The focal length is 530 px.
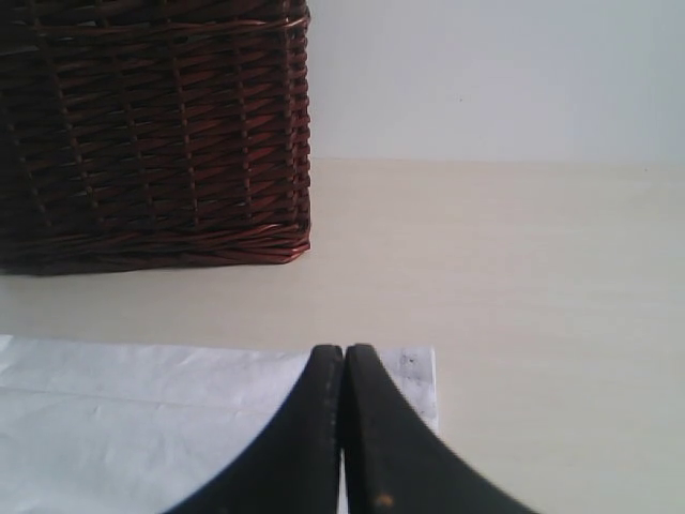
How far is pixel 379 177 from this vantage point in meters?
0.636

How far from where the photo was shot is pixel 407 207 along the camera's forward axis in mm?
572

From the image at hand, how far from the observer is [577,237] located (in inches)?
20.47

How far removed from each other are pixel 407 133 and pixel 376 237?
0.198 meters

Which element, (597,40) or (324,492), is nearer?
(324,492)

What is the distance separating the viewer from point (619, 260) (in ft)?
1.595

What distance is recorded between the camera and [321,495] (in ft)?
0.209

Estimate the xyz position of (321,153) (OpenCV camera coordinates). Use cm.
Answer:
(-2.5, -10.7, 68.7)

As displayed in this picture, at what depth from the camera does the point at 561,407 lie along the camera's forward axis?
0.345 meters

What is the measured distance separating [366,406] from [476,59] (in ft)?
1.915

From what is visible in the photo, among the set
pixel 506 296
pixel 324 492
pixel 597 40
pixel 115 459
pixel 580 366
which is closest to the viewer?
pixel 324 492

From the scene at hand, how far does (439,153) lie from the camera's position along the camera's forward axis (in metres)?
0.673

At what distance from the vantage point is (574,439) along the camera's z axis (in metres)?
0.324

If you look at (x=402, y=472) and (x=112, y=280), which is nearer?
(x=402, y=472)

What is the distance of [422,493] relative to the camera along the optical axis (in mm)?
64

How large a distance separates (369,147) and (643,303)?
0.362m

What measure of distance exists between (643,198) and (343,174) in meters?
0.338

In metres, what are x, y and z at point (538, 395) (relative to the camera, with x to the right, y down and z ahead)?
(0.132, 0.106, 0.353)

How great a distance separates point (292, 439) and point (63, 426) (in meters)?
0.313

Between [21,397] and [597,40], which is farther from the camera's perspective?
[597,40]

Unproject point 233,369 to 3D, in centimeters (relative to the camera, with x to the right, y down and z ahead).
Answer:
(-7.4, 9.4, 36.9)

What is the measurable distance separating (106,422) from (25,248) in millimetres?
202

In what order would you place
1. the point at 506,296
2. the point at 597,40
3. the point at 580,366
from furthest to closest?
the point at 597,40 → the point at 506,296 → the point at 580,366
